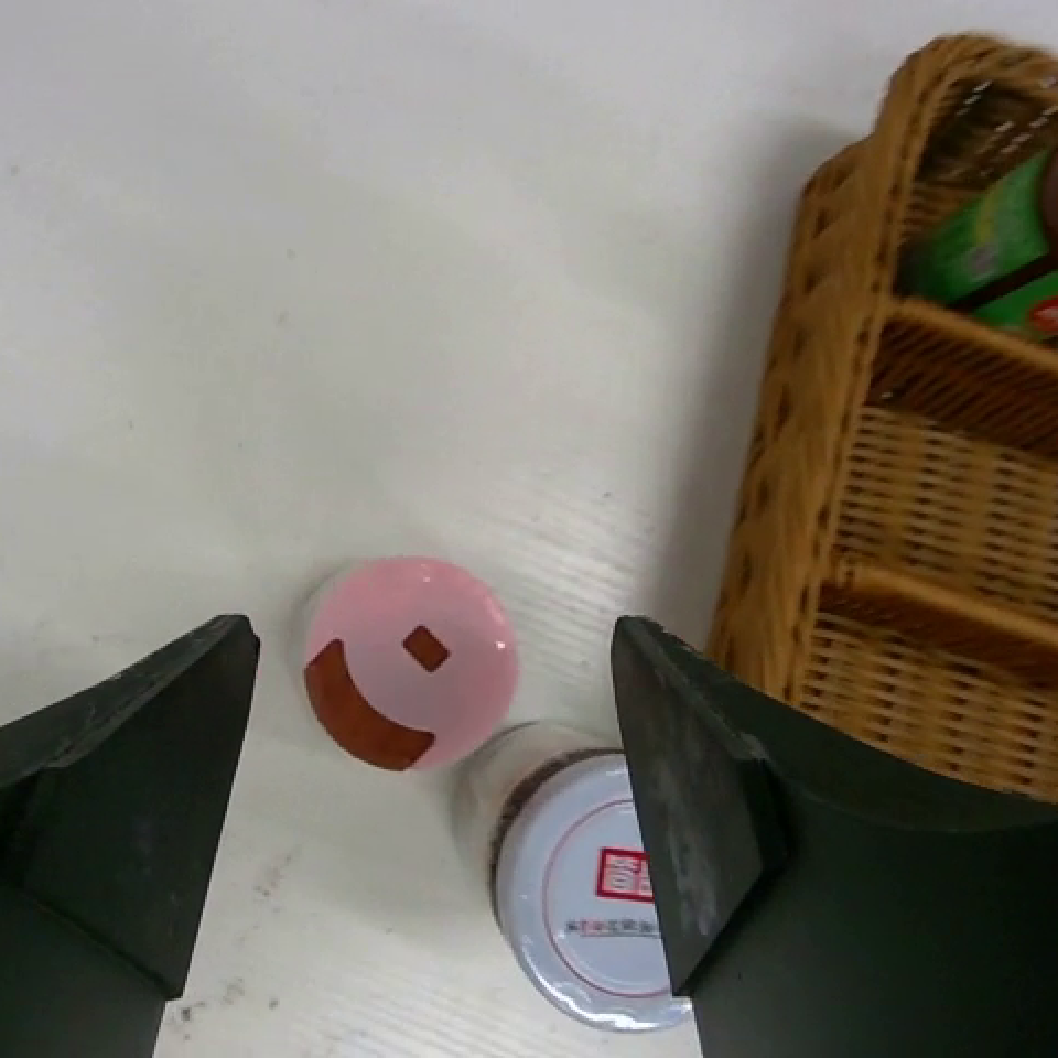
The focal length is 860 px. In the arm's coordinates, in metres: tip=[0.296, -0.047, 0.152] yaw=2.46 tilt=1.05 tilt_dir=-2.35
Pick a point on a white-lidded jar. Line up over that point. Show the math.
White-lidded jar: at (545, 810)
Spot straight below the gripper: (407, 645)
Gap right in the image ~ 0.033 m
Gap up in the image ~ -0.038 m
Image right, in the arm's axes = (cos(yaw), sin(yaw)) = (cos(2.46), sin(2.46)) = (-0.777, 0.630)
Image up, in the arm's axes = (-sin(yaw), cos(yaw)) = (-0.630, -0.777)
Move = gap right * image right + gap up * image up = 0.033 * (-0.777, 0.630) + (-0.038) * (-0.630, -0.777) = (-0.002, 0.050) m
New position = tip + move = (0.296, -0.047) + (-0.002, 0.050) = (0.294, 0.003) m
Distance to move = sqrt((-0.002)**2 + 0.050**2) = 0.050 m
Already lined up (within 0.02 m)? 0.050 >= 0.02, so no
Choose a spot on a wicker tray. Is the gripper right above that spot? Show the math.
Wicker tray: at (975, 560)
Spot straight below the gripper: (407, 645)
Gap right in the image ~ 0.222 m
Gap up in the image ~ 0.034 m
Image right, in the arm's axes = (cos(yaw), sin(yaw)) = (cos(2.46), sin(2.46)) = (-0.777, 0.630)
Image up, in the arm's axes = (-sin(yaw), cos(yaw)) = (-0.630, -0.777)
Move = gap right * image right + gap up * image up = 0.222 * (-0.777, 0.630) + 0.034 * (-0.630, -0.777) = (-0.194, 0.113) m
New position = tip + move = (0.296, -0.047) + (-0.194, 0.113) = (0.102, 0.066) m
Distance to move = sqrt((-0.194)**2 + 0.113**2) = 0.225 m
Lined up (within 0.02 m)? 0.225 >= 0.02, so no
